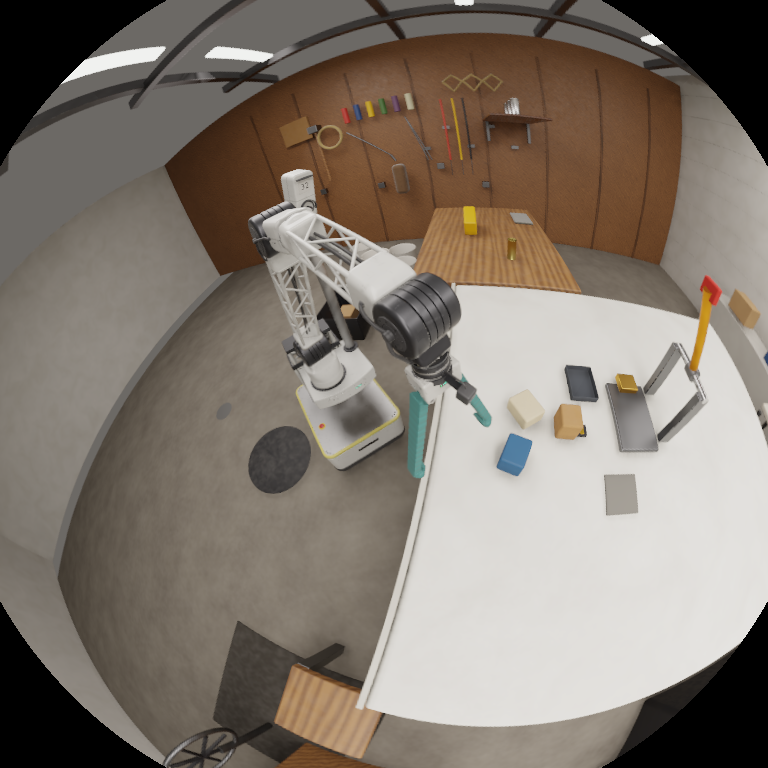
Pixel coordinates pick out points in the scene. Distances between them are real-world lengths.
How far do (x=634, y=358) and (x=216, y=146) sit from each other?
6207mm

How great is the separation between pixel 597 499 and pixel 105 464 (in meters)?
5.08

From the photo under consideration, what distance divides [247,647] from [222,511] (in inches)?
41.11

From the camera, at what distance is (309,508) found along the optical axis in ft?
5.05

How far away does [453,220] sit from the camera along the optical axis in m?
2.12

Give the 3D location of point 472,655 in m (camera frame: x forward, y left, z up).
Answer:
(0.410, -0.234, -0.719)

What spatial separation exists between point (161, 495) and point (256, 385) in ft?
5.01

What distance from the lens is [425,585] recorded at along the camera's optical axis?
578 mm

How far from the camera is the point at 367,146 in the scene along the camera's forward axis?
2.73 m

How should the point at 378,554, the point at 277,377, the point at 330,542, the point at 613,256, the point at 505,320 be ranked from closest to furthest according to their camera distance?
the point at 505,320 < the point at 378,554 < the point at 330,542 < the point at 277,377 < the point at 613,256

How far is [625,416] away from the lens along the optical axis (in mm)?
692

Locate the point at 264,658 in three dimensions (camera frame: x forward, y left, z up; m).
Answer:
(0.873, 0.730, -1.677)

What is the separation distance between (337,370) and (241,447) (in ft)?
4.22

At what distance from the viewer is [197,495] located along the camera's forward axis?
1.72 metres

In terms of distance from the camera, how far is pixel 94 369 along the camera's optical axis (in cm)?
268.4

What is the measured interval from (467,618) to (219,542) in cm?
179.9

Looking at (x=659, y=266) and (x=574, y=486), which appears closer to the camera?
(x=574, y=486)

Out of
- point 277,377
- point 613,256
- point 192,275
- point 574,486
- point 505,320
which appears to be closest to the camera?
point 574,486

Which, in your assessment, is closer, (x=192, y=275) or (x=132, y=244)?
(x=132, y=244)

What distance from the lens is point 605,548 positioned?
48.4cm

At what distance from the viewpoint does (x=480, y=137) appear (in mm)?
2270

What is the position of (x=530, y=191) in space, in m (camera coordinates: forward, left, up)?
(2.661, -2.071, 2.721)

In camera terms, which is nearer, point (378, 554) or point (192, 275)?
point (378, 554)
